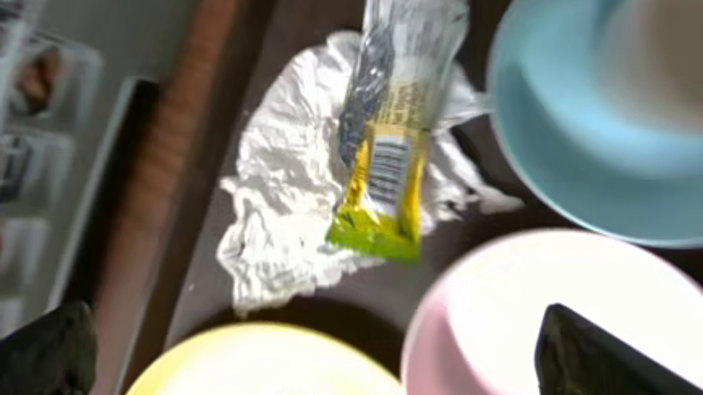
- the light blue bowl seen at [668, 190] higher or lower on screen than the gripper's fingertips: higher
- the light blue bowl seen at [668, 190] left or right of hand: right
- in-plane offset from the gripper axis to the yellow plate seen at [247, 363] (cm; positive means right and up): [-3.2, -13.3]
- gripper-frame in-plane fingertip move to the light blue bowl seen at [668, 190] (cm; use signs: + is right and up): [14.6, -3.0]
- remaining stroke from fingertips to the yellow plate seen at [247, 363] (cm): 12.6
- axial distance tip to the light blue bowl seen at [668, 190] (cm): 11.8
